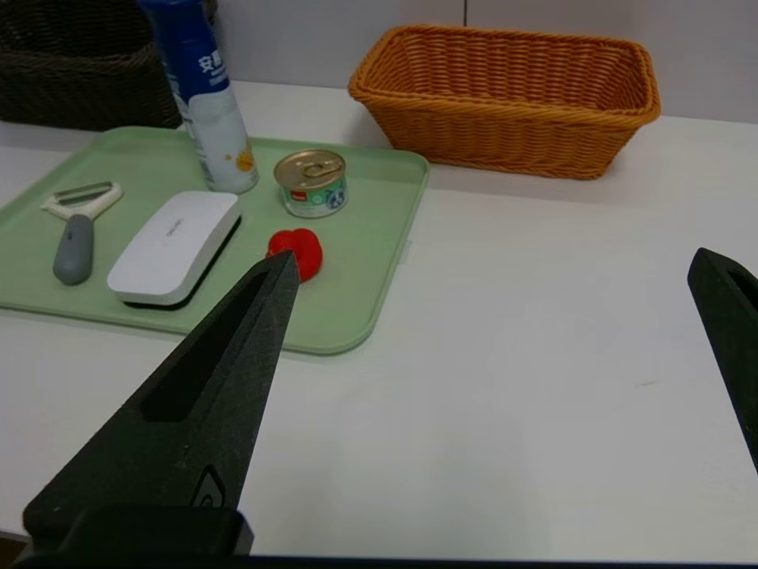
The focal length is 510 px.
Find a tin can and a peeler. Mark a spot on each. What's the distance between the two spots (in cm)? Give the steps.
Tin can: at (308, 172), depth ~ 46.6 cm
Peeler: at (76, 204), depth ~ 48.4 cm
Offset across the image ~ 22.8 cm
Depth offset = 48.4 - 46.6 = 1.8 cm
Total distance = sqrt(offset across the image**2 + depth offset**2) = sqrt(22.8**2 + 1.8**2) = 22.9 cm
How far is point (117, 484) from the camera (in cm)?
6.3
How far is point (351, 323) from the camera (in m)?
0.383
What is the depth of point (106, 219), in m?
0.470
